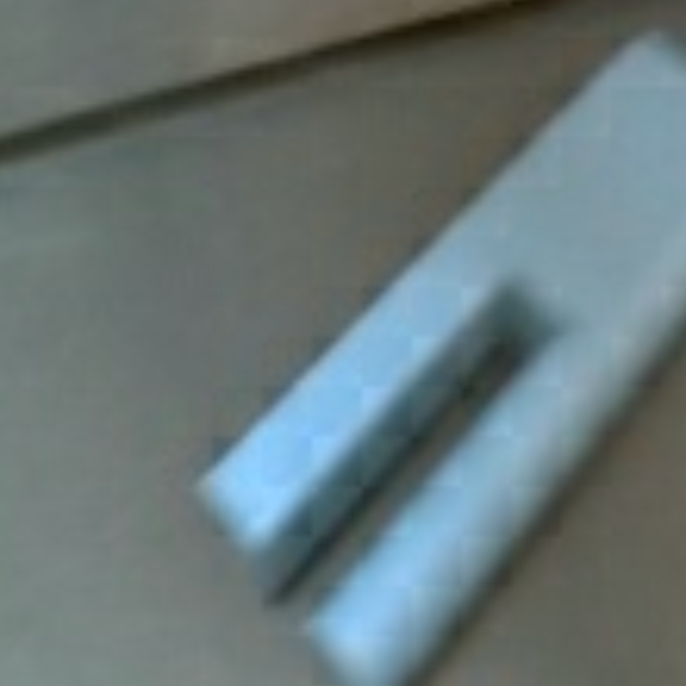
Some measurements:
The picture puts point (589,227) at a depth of 229mm.
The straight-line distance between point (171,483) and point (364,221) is 74mm.
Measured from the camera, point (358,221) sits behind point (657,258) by 43mm.
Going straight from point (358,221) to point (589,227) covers 66mm.
